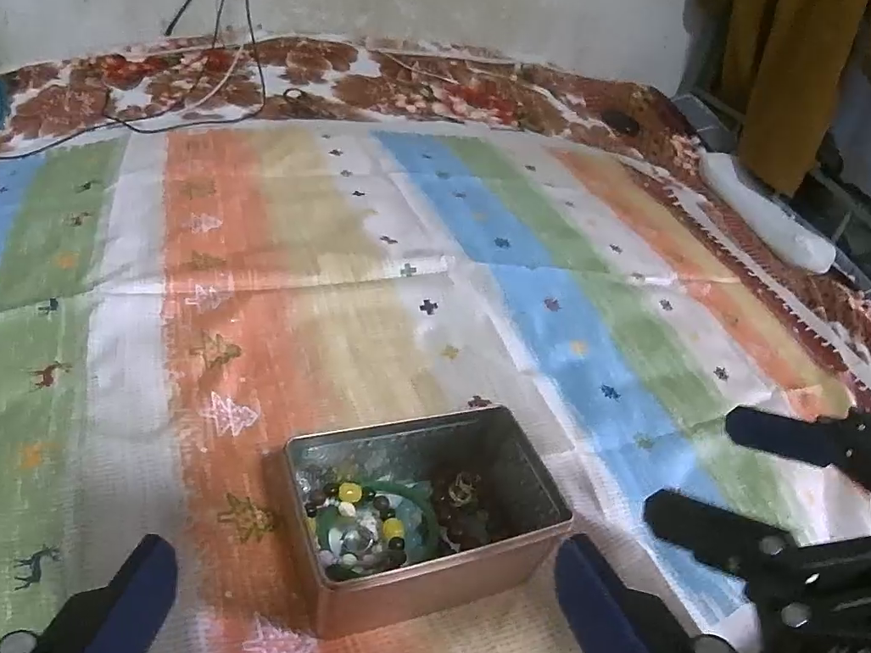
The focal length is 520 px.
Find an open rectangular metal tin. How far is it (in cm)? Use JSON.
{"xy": [445, 591], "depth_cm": 26.1}
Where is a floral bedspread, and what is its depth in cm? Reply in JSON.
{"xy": [526, 82], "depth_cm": 97.4}
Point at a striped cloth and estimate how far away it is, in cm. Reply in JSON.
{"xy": [271, 286], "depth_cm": 45.9}
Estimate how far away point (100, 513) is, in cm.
28.5
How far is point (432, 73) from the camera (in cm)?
91.3
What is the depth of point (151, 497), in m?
0.30
